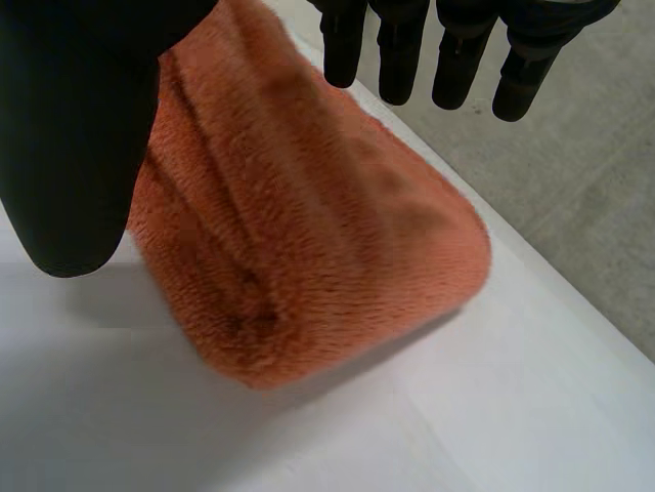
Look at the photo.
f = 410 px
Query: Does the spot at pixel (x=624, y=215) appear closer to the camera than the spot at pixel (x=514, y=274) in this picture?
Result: no
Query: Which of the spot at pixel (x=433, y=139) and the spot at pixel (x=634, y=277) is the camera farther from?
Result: the spot at pixel (x=433, y=139)
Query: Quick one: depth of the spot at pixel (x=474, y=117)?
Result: approx. 27.7 inches
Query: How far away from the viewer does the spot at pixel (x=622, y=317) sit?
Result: approx. 21.9 inches
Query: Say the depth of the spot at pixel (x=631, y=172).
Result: approx. 21.8 inches
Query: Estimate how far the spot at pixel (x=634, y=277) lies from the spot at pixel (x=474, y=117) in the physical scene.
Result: approx. 13.7 inches
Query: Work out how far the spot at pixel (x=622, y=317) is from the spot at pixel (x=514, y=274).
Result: approx. 10.9 inches
